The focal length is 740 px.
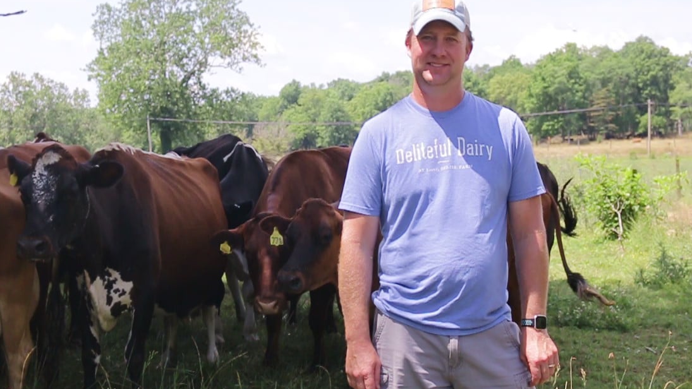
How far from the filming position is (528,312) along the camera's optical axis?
9.07 feet

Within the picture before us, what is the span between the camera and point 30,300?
490 cm

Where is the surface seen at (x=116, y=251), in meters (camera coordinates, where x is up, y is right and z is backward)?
(-0.39, -1.58, -5.14)

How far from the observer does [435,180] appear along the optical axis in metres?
2.68

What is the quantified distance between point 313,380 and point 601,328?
3.37 m

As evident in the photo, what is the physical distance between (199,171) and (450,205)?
5185 mm

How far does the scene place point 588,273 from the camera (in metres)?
10.2

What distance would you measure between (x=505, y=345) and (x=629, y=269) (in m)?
8.28

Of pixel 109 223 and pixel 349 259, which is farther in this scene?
pixel 109 223

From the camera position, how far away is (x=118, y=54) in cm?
4719

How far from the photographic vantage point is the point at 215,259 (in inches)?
269

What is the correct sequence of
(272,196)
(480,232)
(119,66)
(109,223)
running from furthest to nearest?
(119,66) → (272,196) → (109,223) → (480,232)

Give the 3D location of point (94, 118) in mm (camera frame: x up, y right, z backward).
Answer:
(6809, -22469, -66541)

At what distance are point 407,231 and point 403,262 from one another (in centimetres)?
11

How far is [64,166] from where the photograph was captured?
4762 mm

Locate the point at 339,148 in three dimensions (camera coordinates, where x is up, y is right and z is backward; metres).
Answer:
(0.49, -0.07, -7.88)

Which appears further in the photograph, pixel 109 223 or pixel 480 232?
pixel 109 223

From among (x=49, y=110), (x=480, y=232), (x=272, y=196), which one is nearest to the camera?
(x=480, y=232)

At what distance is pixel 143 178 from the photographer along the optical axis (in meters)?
5.54

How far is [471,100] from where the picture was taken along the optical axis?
2806 mm

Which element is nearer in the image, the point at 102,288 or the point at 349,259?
the point at 349,259

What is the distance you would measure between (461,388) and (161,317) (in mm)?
5112

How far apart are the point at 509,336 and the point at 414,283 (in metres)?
0.41
